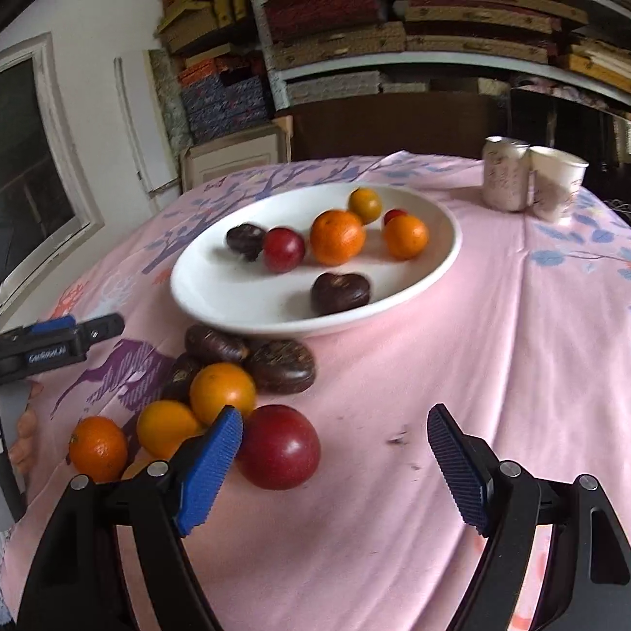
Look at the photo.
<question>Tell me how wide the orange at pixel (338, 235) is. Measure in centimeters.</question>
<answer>4.5cm</answer>
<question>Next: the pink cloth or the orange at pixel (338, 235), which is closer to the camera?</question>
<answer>the pink cloth</answer>
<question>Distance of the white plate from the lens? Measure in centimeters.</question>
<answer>24.2cm</answer>
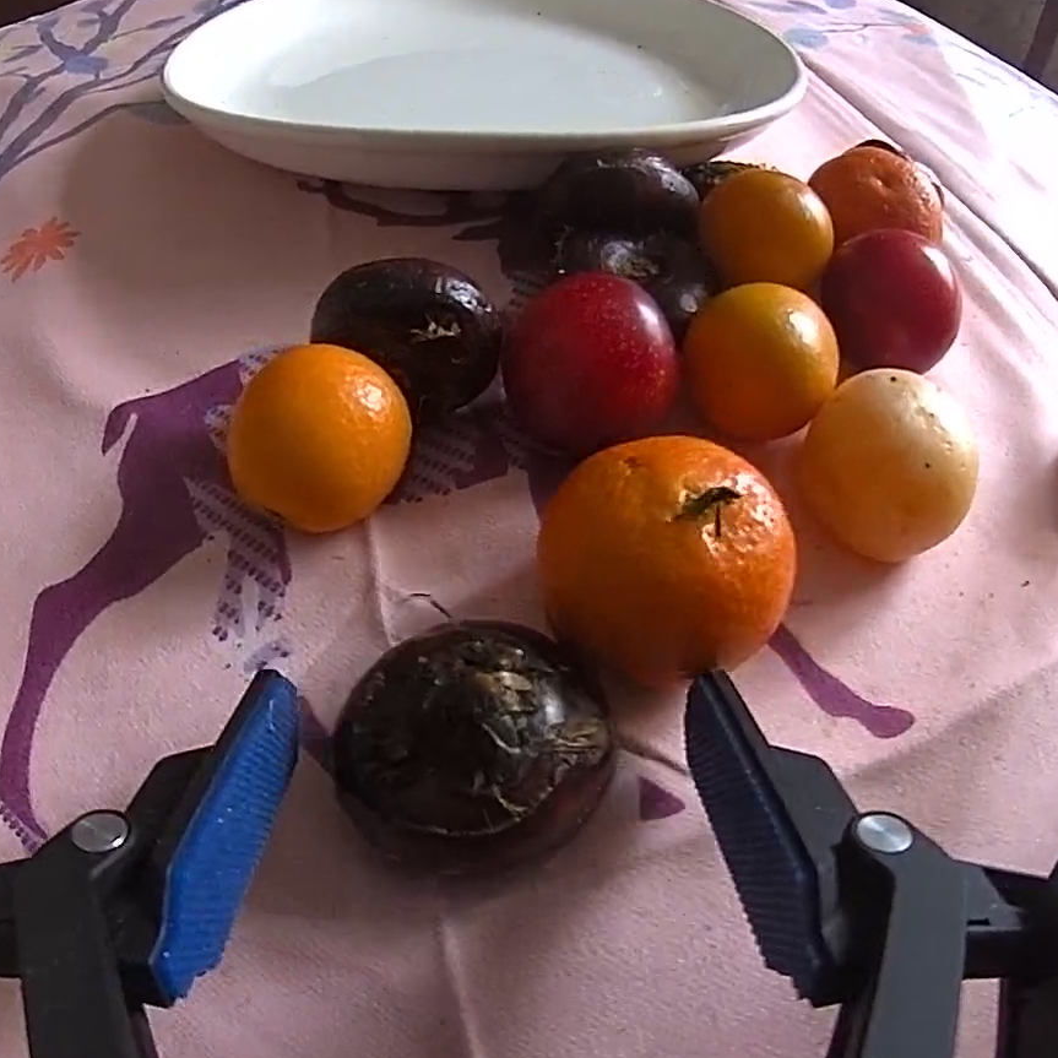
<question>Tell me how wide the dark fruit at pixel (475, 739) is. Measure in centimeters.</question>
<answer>4.3cm</answer>
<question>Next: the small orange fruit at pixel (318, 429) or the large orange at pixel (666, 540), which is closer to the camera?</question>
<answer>the large orange</answer>
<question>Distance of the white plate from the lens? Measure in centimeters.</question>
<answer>29.1cm</answer>
